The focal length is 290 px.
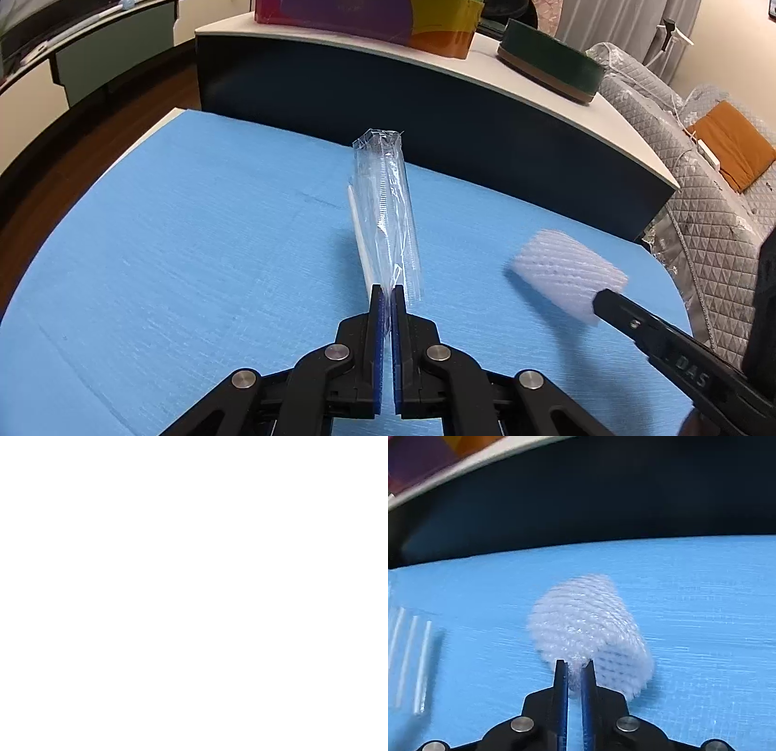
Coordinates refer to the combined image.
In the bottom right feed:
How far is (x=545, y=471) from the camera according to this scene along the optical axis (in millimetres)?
210

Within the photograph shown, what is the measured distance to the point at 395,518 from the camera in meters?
0.322

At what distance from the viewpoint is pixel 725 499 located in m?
0.176

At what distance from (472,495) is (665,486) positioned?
0.582 feet

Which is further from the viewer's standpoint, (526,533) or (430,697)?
(526,533)

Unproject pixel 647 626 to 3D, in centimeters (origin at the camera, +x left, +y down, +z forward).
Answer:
(-4.0, 2.0, 17.2)

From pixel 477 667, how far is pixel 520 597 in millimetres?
68

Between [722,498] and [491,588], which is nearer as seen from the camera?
[722,498]

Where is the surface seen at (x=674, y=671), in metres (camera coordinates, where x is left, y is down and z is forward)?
(-0.051, 0.042, 0.147)

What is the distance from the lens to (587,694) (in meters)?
0.097

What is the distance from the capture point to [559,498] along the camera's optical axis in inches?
8.87

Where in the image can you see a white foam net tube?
[588,630]

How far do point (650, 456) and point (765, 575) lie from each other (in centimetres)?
11.0

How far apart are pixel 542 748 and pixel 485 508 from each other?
0.794ft

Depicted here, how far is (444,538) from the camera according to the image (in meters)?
0.320

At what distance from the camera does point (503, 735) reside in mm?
71

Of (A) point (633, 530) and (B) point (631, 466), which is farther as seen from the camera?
(A) point (633, 530)

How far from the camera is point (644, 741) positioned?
0.228ft
